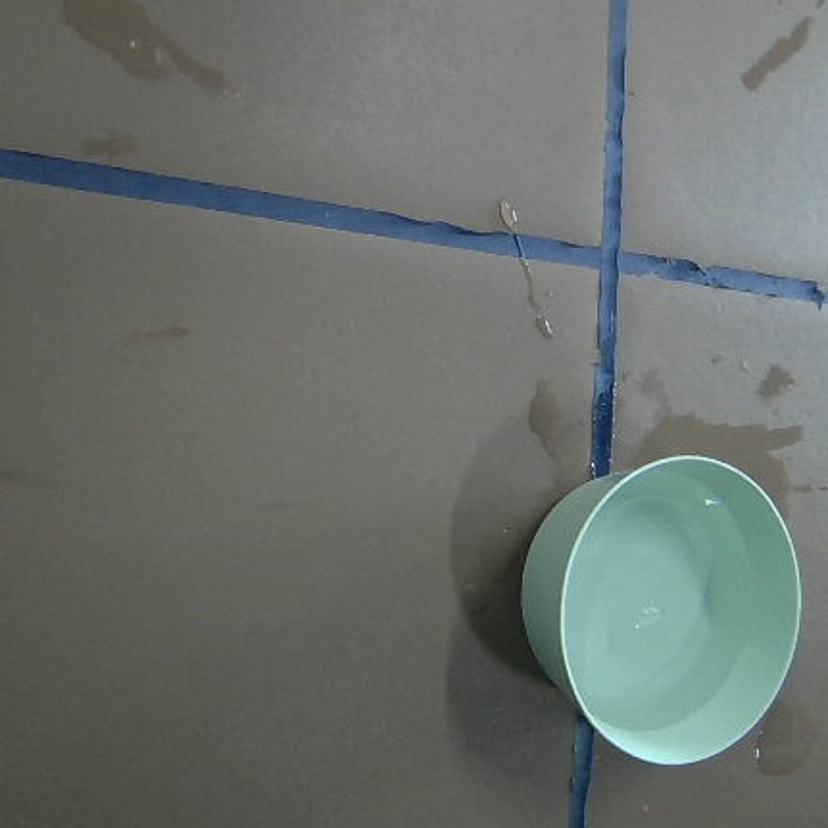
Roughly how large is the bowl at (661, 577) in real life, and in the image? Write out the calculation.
True size ≈ 11.5 cm
Opposite edges: (626, 474), (707, 756)
Size in pixels = √((707 − 626)² + (756 − 474)²) = 293 px
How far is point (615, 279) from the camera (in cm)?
39.7
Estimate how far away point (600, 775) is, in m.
0.385
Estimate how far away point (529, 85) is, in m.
0.383
